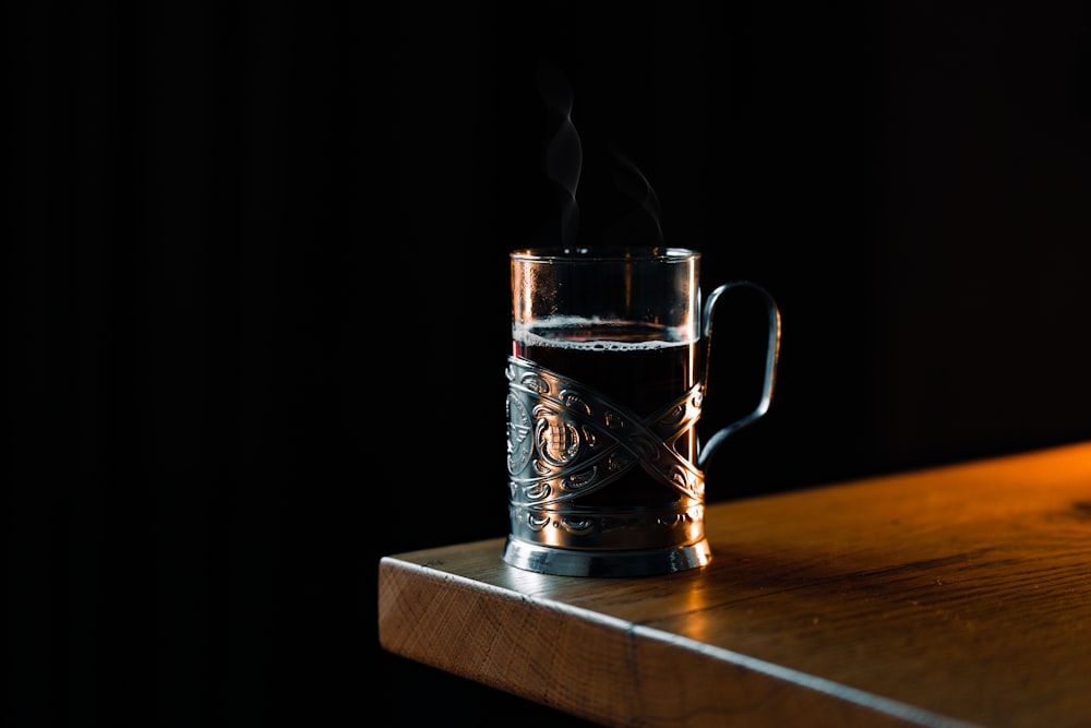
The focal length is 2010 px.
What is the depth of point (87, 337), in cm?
93.7
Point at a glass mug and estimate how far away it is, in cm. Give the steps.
Pixel: (611, 408)
Endpoints: (601, 575), (624, 248)
Span in pixels = sqrt((624 - 601)^2 + (575 - 248)^2) = 328 px
Actual span ≈ 11.4 cm
Depth = focal length * actual span / span in pixels = 2010 * 11.4 / 328 = 69.9 cm
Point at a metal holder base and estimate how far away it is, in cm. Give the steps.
Pixel: (604, 559)
Endpoints: (504, 559), (709, 559)
Span in pixels = 709 - 504 = 205 px
Actual span ≈ 7.1 cm
Depth = focal length * actual span / span in pixels = 2010 * 7.1 / 205 = 69.6 cm
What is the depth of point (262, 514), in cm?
100.6
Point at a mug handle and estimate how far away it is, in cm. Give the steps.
Pixel: (769, 364)
Endpoints: (704, 468), (752, 283)
Span in pixels = sqrt((752 - 704)^2 + (468 - 283)^2) = 191 px
Actual span ≈ 6.9 cm
Depth = focal length * actual span / span in pixels = 2010 * 6.9 / 191 = 72.6 cm
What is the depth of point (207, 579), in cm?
98.5
